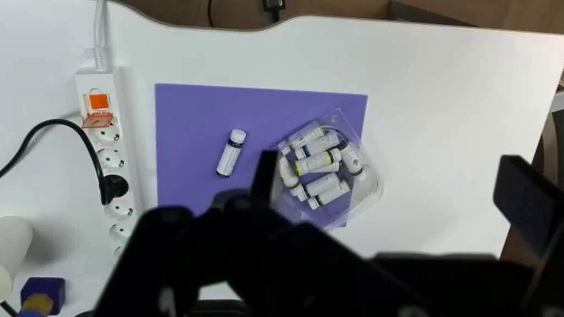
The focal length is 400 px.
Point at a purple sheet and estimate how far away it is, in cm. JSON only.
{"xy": [198, 113], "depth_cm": 61.2}
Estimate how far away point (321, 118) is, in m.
0.659
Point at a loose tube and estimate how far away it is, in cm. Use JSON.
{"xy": [231, 155], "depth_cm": 63.0}
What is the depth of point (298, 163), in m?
0.643
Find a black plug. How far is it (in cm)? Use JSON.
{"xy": [116, 187], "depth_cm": 59.5}
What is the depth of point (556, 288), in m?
0.075
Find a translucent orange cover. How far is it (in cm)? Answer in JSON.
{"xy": [98, 120], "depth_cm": 55.0}
